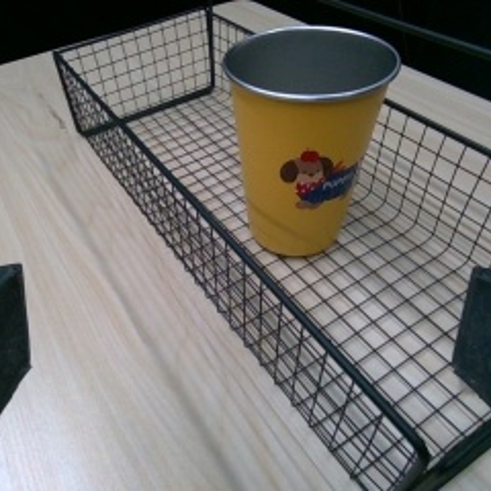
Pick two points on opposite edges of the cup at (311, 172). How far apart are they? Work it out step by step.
Actual size ≈ 13.0 cm
Edge pixels: (311, 27), (311, 254)
Apparent size = 254 − 27 = 227 px
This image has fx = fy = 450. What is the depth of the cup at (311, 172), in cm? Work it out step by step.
Depth = focal length × actual size ÷ apparent size = 450 × 13.0 ÷ 227 = 25.8 cm
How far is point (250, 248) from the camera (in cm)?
29.0
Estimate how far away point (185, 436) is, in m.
0.210
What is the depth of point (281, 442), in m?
0.204
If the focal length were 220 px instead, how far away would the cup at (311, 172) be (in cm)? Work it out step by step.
Depth = focal length × actual size ÷ apparent size = 220 × 13.0 ÷ 227 = 12.6 cm
